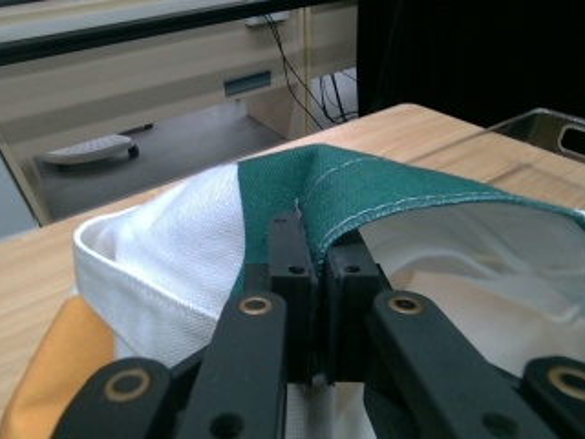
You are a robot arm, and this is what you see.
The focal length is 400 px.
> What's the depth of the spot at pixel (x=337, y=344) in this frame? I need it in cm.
Its depth is about 8.3 cm.
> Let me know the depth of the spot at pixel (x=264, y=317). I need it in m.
About 0.069 m.
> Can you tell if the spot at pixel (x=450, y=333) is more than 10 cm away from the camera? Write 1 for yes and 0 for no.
0
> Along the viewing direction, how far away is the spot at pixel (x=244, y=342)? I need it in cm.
About 6.2 cm.
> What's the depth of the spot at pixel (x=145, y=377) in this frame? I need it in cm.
I'd estimate 5.6 cm.
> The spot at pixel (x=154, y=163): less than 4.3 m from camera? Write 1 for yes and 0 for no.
1
